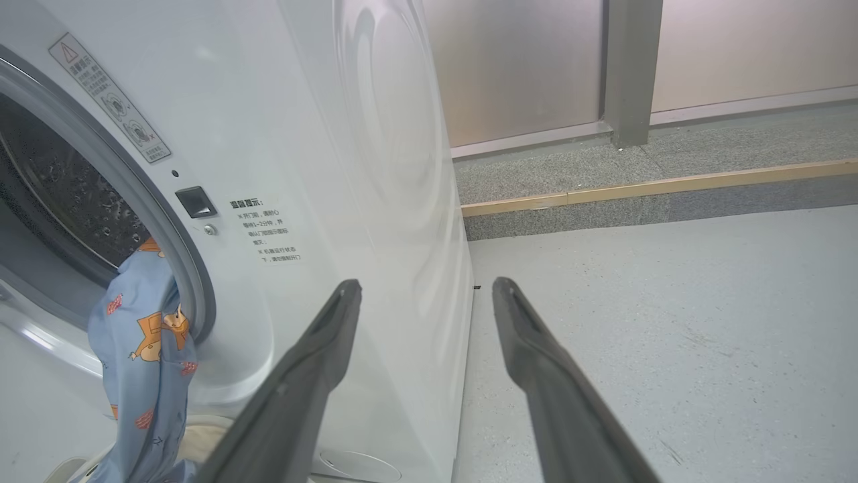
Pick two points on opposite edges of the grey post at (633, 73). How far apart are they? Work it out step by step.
True size ~ 12.5 cm
Opposite edges: (606, 73), (654, 74)
Apparent size = sqrt((654 - 606)**2 + (74 - 73)**2) = 48 px
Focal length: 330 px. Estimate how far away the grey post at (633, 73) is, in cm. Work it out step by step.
Distance from the camera = focal length * true size / apparent size = 330 * 12.5 / 48 = 85.9 cm
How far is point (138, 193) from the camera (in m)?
0.23
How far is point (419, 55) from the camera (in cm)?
44.3
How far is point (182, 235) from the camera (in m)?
0.26
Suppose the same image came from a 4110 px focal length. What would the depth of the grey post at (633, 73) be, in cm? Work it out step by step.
Distance from the camera = focal length * true size / apparent size = 4110 * 12.5 / 48 = 1070.3 cm
